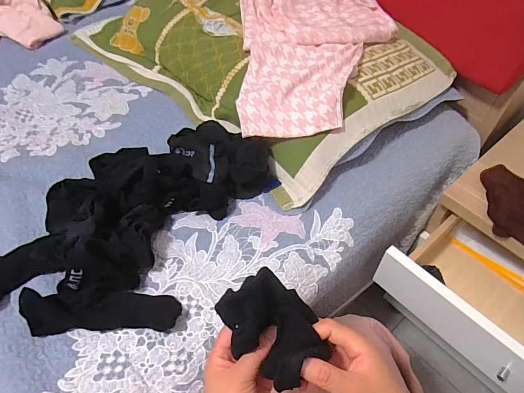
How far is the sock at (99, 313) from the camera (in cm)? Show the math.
Edges: (19, 311), (181, 315)
Real span: about 20.9 cm
Span in pixels = sqrt((181 - 19)^2 + (315 - 311)^2) = 162 px
Focal length: about 350 px
Depth = focal length * real span / span in pixels = 350 * 20.9 / 162 = 45.2 cm
